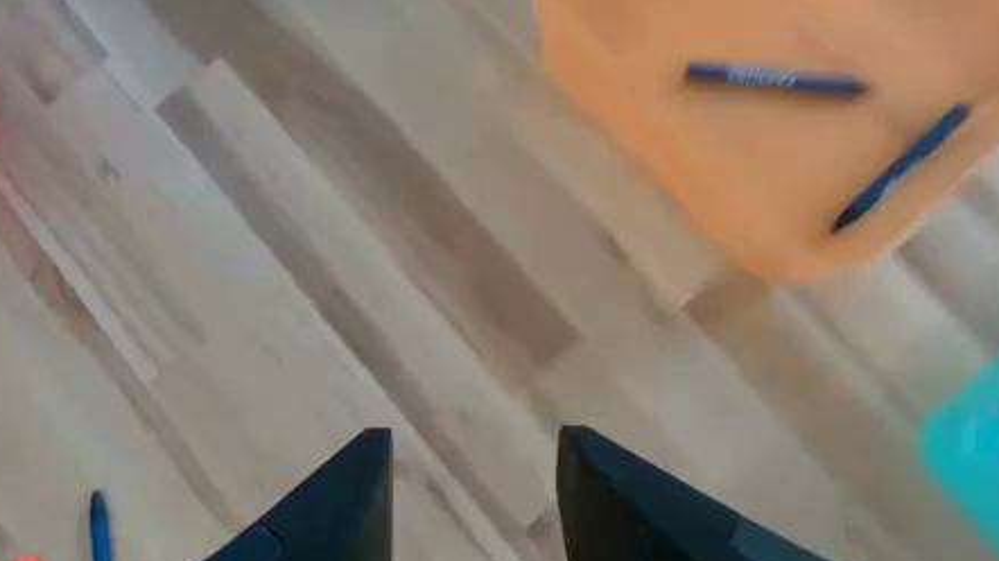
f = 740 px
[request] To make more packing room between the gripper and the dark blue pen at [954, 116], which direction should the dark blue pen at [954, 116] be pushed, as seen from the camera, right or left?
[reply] right
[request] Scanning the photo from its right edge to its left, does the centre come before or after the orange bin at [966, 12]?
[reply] after
